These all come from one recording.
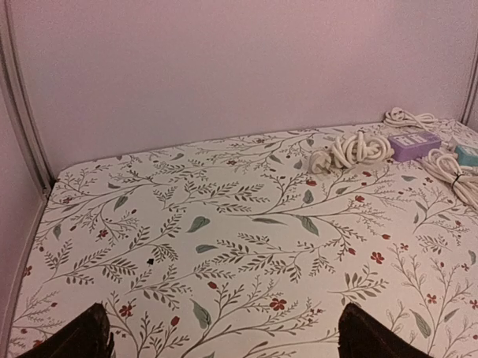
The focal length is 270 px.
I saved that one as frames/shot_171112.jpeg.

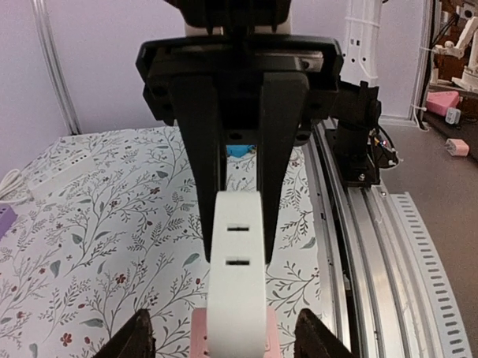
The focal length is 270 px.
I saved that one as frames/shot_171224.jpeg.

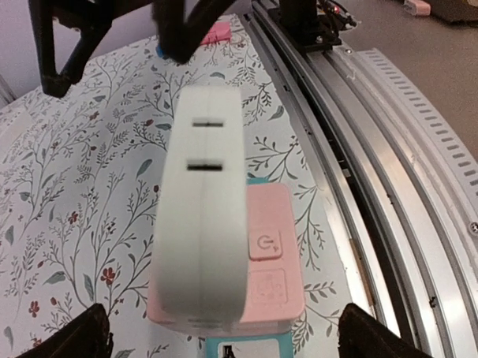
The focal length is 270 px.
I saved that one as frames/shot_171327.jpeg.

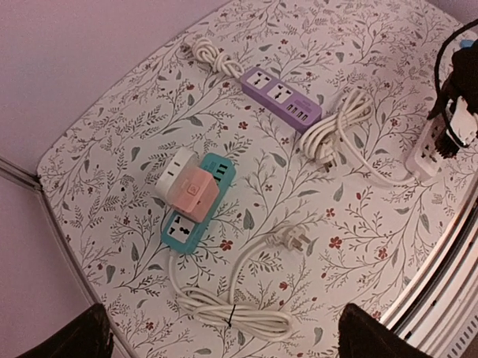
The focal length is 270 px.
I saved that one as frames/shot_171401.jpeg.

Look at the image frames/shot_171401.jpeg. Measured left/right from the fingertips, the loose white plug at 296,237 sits 10.1cm to the right.
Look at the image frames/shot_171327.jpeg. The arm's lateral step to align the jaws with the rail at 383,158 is 14.3cm to the right.
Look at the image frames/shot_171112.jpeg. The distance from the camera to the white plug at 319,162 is 38.1cm.
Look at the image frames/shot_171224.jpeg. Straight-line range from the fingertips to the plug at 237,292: 3.3cm.
